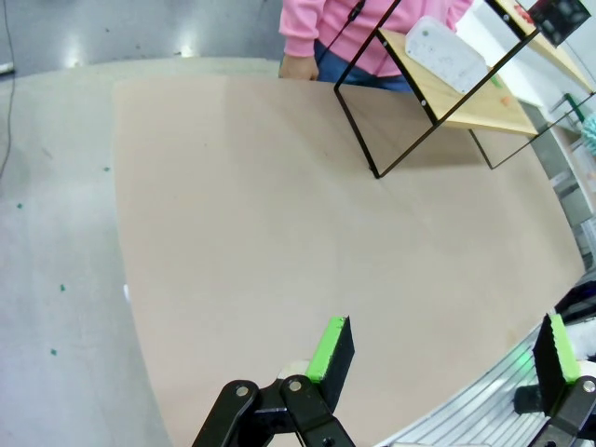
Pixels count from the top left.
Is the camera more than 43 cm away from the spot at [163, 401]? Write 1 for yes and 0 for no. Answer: 0
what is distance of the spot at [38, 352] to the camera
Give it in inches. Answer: Around 29.6 in.
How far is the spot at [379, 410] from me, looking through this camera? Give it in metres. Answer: Roughly 0.412 m from the viewpoint.
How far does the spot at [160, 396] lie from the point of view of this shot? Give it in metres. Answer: The depth is 0.286 m.
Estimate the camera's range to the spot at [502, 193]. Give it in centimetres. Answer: Somewhere near 77.4 cm.
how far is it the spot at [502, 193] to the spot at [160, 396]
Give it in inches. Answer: Around 34.1 in.
